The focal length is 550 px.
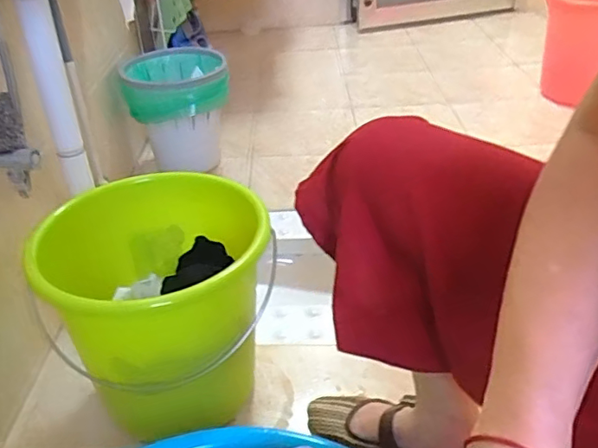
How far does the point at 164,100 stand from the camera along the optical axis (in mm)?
1218

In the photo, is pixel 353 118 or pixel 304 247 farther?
pixel 353 118

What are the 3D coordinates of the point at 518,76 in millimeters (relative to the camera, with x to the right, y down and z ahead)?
(729, -492, 1895)

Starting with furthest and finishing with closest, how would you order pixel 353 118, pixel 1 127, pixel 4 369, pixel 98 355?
pixel 353 118
pixel 4 369
pixel 1 127
pixel 98 355

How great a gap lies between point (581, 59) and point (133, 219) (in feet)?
4.673

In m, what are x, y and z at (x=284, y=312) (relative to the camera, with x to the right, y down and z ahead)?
(-0.028, 0.162, 1.006)

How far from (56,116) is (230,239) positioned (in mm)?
367

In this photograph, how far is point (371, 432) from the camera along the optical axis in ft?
2.426

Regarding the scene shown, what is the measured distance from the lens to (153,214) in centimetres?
83.2

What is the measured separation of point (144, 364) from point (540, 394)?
48.0 cm

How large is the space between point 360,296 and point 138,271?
0.454m

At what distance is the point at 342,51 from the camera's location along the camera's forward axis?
7.212 feet

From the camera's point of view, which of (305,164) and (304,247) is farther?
(305,164)

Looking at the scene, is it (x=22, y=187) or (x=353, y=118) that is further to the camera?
(x=353, y=118)

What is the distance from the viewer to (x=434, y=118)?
170.4 centimetres

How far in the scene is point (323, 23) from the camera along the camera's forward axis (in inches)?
94.09

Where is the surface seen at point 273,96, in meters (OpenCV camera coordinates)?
(-0.083, -0.416, 1.794)

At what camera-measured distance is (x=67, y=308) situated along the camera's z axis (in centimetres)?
59.2

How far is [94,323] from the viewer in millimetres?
600

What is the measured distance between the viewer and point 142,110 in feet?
4.018

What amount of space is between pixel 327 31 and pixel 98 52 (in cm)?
128.4

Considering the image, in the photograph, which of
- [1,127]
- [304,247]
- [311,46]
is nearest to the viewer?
[1,127]

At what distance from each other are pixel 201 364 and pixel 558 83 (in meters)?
1.464
